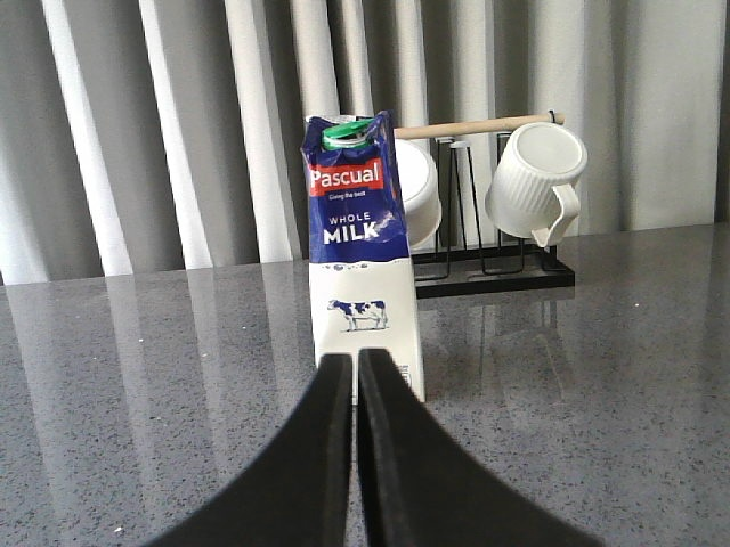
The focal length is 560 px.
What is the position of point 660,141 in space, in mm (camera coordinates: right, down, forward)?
(403, -146, 770)

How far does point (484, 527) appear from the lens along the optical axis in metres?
0.061

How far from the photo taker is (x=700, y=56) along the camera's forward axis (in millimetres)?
733

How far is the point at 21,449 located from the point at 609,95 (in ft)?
2.461

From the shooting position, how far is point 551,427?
35.3 centimetres

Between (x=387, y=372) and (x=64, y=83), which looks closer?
(x=387, y=372)

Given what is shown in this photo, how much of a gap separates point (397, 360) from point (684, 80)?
61.7 centimetres

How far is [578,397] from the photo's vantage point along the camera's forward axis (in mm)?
383

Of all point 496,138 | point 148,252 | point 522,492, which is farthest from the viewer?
point 148,252

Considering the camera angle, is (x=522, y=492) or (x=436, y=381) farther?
(x=436, y=381)

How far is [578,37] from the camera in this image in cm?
71.6

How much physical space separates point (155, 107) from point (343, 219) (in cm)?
52.2

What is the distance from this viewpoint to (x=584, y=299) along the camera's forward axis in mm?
556

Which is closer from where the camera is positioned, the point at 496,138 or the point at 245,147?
the point at 496,138

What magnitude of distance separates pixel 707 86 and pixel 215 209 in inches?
26.55

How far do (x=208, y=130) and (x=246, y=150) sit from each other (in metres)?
0.059

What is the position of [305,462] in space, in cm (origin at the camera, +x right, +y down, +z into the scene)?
(-0.8, 2.8, 7.4)

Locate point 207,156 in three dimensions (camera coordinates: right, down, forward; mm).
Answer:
(-212, -122, 748)

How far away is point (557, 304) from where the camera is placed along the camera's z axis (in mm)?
549

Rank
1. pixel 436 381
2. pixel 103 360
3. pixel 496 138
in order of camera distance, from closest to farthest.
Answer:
pixel 436 381 < pixel 103 360 < pixel 496 138

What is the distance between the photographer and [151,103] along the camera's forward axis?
2.497 ft

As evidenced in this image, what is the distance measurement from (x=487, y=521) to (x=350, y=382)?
44mm

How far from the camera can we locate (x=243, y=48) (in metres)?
0.697
